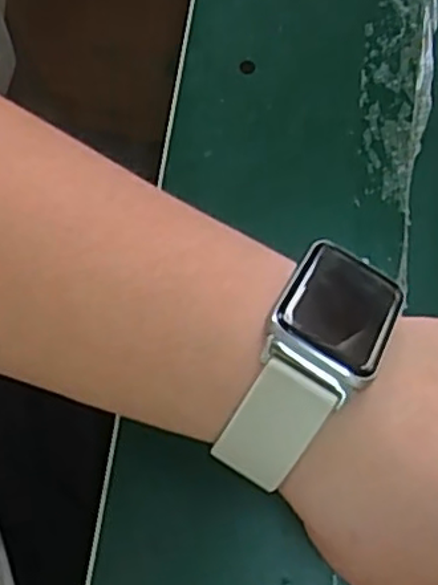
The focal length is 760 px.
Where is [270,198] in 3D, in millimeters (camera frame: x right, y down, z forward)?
(20, -37, 295)

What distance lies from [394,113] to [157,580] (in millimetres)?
194

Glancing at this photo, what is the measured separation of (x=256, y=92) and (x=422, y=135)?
0.069 metres

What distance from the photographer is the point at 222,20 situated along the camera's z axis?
31.0 centimetres

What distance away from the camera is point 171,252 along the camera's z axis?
0.703 ft

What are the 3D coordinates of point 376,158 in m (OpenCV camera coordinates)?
(0.062, -0.053, 0.296)

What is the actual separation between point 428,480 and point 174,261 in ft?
0.289

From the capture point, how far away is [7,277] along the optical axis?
217mm

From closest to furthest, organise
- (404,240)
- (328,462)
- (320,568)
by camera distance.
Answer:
(328,462)
(320,568)
(404,240)

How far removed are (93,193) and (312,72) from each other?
126 mm

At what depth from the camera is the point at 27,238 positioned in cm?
21.5

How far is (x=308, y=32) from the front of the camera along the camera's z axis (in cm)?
31.0

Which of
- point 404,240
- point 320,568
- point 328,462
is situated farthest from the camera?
point 404,240

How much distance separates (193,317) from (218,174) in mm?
108

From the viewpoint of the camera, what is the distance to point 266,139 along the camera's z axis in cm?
30.0

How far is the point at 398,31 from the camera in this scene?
1.013 ft

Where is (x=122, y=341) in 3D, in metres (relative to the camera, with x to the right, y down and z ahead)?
(-0.026, 0.013, 0.209)

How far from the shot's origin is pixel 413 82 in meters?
0.304

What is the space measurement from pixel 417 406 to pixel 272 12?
18.5 centimetres

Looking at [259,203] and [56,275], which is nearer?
[56,275]

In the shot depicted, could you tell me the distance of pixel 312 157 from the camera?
0.298 metres

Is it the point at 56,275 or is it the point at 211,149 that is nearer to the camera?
the point at 56,275
